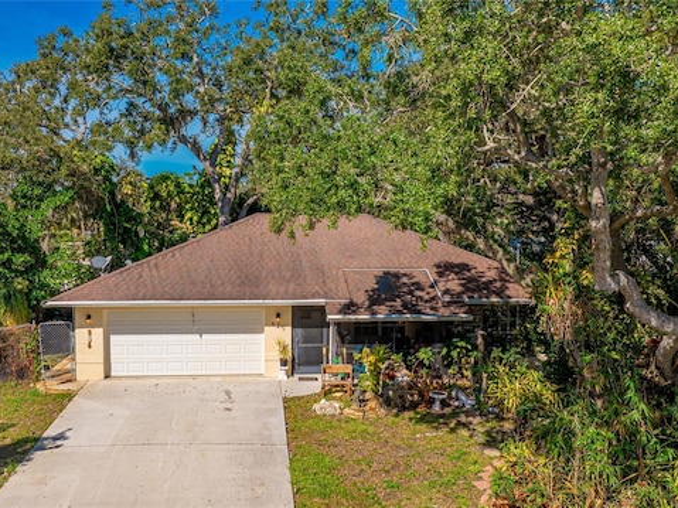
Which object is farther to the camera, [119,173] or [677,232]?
[119,173]

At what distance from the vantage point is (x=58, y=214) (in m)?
21.7

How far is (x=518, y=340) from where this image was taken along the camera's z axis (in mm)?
14749

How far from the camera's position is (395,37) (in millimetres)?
9985

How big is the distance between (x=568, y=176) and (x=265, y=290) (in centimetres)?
861

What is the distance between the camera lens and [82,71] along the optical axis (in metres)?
24.1

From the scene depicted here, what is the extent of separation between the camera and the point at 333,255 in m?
16.4

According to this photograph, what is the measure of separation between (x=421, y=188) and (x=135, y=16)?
21.5 metres

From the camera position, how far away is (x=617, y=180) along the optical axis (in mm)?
9093

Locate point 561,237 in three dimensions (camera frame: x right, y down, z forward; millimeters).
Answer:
(4787, -367, 11397)

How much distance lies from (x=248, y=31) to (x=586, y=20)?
2016 cm

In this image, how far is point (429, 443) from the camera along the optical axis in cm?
1050

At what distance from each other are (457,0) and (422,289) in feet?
28.5

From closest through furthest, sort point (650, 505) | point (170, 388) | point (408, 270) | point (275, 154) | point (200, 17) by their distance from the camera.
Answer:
point (650, 505)
point (275, 154)
point (170, 388)
point (408, 270)
point (200, 17)

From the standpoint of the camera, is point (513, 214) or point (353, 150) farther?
point (513, 214)

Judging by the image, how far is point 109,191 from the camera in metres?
21.3

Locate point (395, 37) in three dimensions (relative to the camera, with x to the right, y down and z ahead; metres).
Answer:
(1.08, -4.19, 9.98)

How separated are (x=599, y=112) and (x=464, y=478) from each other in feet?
20.5

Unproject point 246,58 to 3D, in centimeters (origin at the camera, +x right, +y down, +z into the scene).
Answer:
(-436, -921, 2384)

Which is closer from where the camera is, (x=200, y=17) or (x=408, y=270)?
(x=408, y=270)

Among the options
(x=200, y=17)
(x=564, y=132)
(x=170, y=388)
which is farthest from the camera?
(x=200, y=17)

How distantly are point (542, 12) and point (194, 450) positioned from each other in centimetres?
982

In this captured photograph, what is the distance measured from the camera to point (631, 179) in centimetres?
1095
